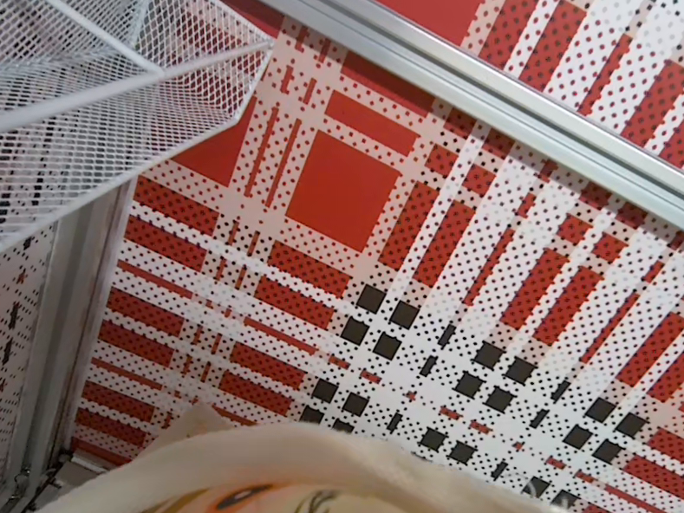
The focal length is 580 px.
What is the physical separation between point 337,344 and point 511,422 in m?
0.170

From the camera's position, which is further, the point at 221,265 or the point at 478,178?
the point at 221,265

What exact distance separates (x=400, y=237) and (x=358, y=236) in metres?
0.033

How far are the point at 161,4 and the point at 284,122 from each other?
0.113 metres

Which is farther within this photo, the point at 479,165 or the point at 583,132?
the point at 479,165

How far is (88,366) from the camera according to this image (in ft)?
1.769

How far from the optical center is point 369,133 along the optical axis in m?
0.425

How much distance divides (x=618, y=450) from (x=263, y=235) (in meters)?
0.359

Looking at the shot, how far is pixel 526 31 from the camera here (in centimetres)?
38.3

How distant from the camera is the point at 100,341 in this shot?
20.87 inches

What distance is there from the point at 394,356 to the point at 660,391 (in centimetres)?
22.4

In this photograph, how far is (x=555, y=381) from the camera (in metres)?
0.488

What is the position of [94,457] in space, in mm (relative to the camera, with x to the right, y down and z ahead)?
(-248, 190, 590)

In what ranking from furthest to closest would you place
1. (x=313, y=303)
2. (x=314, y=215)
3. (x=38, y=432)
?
1. (x=38, y=432)
2. (x=313, y=303)
3. (x=314, y=215)

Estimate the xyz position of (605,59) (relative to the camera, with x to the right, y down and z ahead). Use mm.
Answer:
(173, -120, 381)

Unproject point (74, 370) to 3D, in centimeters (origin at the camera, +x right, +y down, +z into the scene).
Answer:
(-23.4, 9.5, 52.1)

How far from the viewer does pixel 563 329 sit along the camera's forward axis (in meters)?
0.466

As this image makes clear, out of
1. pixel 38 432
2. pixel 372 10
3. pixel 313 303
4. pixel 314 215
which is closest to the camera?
pixel 372 10

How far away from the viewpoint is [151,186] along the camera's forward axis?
0.465m

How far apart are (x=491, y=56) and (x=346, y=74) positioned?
0.322 feet

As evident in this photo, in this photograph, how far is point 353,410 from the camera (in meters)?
0.530

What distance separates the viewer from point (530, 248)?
17.40 inches

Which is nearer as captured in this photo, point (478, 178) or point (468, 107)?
point (468, 107)
